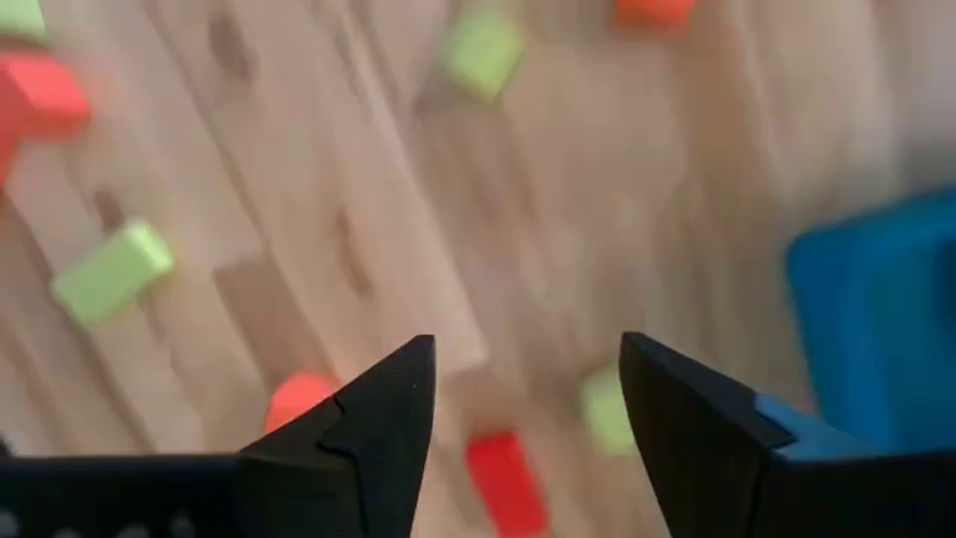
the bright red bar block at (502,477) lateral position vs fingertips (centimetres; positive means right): -0.2
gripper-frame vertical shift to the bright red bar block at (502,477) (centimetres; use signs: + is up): -15.1
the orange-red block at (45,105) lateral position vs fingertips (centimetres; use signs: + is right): -22.4
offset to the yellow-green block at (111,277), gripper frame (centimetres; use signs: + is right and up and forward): [-21.5, -3.9, 14.5]
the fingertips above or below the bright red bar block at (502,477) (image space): above
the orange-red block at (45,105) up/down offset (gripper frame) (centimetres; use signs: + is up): 4.9
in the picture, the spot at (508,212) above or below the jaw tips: above
